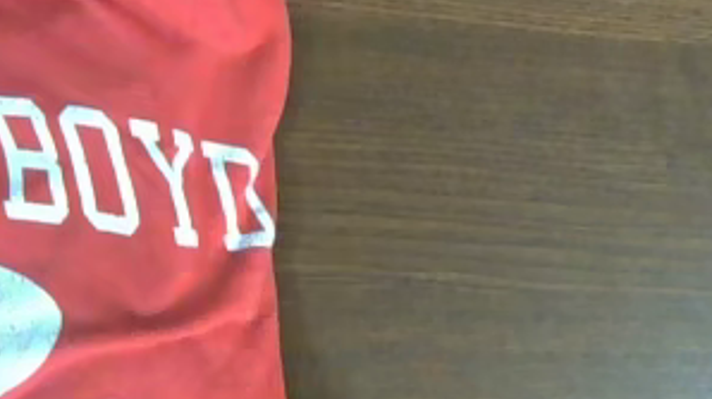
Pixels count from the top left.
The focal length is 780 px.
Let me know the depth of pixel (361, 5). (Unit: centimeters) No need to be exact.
30 centimeters

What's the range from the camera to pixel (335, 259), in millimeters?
306 millimeters

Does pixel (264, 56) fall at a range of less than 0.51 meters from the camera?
yep

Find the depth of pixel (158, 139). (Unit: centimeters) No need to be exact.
27 centimeters

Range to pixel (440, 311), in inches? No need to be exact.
12 inches

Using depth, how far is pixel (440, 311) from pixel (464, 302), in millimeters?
10 millimeters

